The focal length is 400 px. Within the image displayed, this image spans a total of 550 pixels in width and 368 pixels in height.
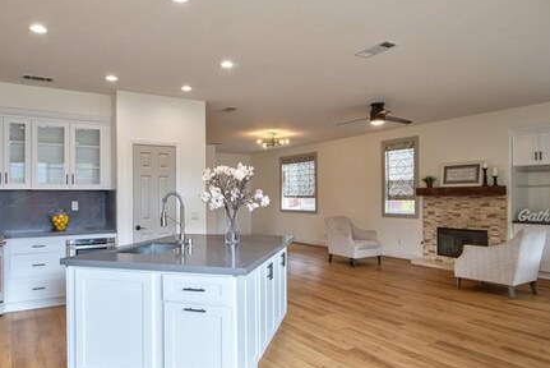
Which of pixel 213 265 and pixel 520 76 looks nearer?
pixel 213 265

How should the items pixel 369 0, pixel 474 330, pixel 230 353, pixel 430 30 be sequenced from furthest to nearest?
pixel 474 330 → pixel 430 30 → pixel 369 0 → pixel 230 353

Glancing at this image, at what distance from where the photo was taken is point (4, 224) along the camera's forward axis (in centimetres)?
458

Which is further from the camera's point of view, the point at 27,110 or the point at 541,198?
the point at 541,198

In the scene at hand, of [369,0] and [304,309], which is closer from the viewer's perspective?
[369,0]

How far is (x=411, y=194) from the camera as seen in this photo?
7971mm

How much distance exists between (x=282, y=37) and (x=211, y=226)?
787cm

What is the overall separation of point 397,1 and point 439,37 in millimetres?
856

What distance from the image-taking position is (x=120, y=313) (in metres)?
2.45

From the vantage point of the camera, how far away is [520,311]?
4.65m

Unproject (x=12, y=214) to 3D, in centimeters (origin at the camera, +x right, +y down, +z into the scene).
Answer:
(-320, 36, 463)

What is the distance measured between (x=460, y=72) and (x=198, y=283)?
12.2 ft

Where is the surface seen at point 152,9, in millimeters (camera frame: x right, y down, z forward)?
(-870, -1230, 2775)

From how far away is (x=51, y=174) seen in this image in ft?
15.3

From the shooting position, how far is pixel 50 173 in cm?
467

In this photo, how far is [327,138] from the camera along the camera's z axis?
368 inches

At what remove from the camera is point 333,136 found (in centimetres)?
897

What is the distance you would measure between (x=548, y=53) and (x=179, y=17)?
3.43 m

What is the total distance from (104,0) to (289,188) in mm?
8617

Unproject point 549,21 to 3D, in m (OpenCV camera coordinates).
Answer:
(2.08, -1.24, 3.26)

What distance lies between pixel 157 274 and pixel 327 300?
2.99 m

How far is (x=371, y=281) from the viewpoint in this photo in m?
6.07

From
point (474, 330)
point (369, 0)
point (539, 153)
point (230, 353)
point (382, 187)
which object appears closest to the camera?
point (230, 353)
